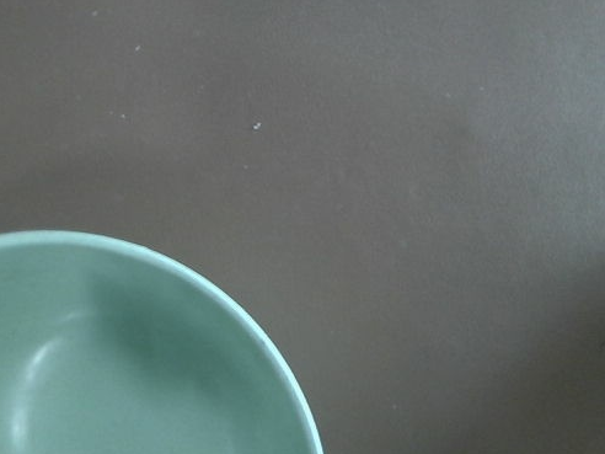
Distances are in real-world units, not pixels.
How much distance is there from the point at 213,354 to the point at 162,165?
0.215ft

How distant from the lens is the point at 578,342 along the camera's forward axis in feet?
0.640

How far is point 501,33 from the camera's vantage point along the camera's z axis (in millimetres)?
193

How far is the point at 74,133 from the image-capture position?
0.190m

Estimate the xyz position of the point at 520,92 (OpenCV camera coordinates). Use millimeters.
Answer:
(74, -46, 193)

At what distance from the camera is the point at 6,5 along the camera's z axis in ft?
0.618

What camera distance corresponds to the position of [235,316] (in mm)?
189

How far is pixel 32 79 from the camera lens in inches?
7.44

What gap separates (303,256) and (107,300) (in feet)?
0.214

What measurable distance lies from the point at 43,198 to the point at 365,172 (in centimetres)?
10.9

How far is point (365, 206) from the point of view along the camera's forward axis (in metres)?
0.193

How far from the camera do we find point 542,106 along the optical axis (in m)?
0.193

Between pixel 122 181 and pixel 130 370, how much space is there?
0.207 feet

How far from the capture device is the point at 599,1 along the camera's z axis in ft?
0.634

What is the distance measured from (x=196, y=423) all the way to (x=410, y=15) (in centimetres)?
15.5

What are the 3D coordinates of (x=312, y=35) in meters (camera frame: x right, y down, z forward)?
(0.004, -0.065, 0.191)

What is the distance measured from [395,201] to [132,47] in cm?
10.3

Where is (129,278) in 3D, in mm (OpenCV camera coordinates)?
(-55, 17, 182)
